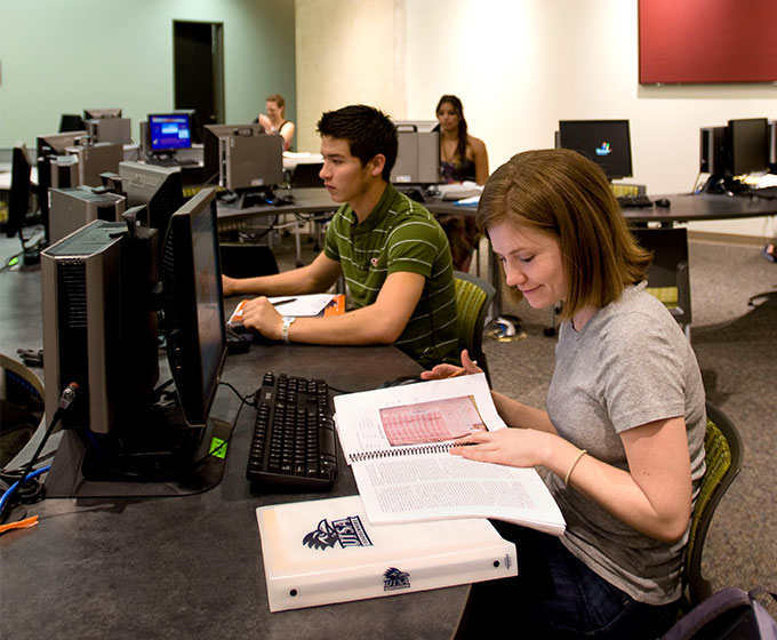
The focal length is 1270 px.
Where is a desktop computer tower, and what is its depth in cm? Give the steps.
Location: (97, 326)
Edge pixels: (95, 221), (102, 431)
Apparent size = sqrt((102 - 95)^2 + (431 - 221)^2) = 210 px
Physical size: about 25.8 cm
Distance from the camera = focal length * physical size / apparent size = 1270 * 25.8 / 210 = 156.0 cm
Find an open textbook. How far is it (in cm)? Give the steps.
Location: (426, 463)
Edge pixels: (335, 410), (563, 520)
Apparent size = sqrt((563 - 335)^2 + (520 - 410)^2) = 253 px
Physical size: about 32.8 cm
Distance from the camera = focal length * physical size / apparent size = 1270 * 32.8 / 253 = 164.6 cm
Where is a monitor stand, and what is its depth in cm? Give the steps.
Location: (141, 462)
Edge pixels: (47, 476), (225, 450)
Apparent size = sqrt((225 - 47)^2 + (476 - 450)^2) = 180 px
Physical size: about 23.7 cm
Distance from the camera = focal length * physical size / apparent size = 1270 * 23.7 / 180 = 167.2 cm
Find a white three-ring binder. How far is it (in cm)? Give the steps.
Location: (370, 553)
Edge pixels: (263, 553), (514, 556)
Apparent size = sqrt((514 - 263)^2 + (556 - 553)^2) = 251 px
Physical size: about 28.5 cm
Distance from the camera = focal length * physical size / apparent size = 1270 * 28.5 / 251 = 144.2 cm
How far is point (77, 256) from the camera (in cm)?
151.8
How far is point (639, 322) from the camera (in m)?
1.613
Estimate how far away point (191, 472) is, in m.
1.684
